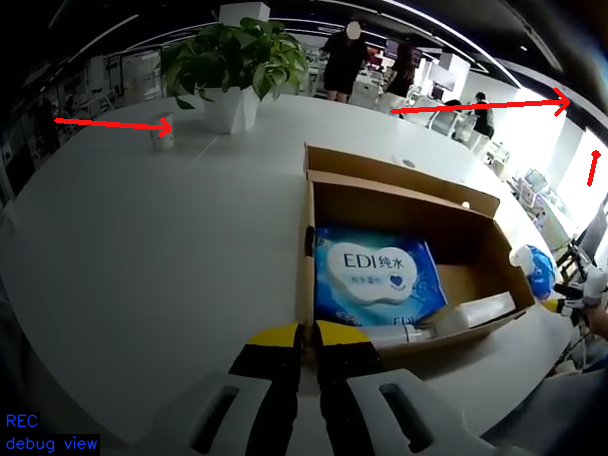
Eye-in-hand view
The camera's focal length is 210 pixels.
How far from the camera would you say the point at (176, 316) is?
~17.7 centimeters
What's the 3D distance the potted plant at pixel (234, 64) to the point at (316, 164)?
~28.3 centimeters
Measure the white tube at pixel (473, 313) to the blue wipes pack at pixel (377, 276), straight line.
~11.6 centimeters
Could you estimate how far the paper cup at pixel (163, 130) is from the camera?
~36.8 centimeters
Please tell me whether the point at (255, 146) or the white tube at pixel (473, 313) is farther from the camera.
the point at (255, 146)
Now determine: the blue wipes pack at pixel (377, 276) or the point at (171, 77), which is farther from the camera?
the point at (171, 77)
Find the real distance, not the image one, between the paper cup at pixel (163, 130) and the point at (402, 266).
~53.7 centimeters
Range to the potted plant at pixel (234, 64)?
~31.8 centimeters
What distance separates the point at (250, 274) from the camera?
~22.7 centimeters
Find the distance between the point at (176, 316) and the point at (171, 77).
~45.4 centimeters
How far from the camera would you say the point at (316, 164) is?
~34.4 centimeters
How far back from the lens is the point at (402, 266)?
~22.2 centimeters
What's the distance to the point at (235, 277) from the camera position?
~22.1 centimeters
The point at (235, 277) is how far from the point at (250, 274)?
~1.7 centimeters
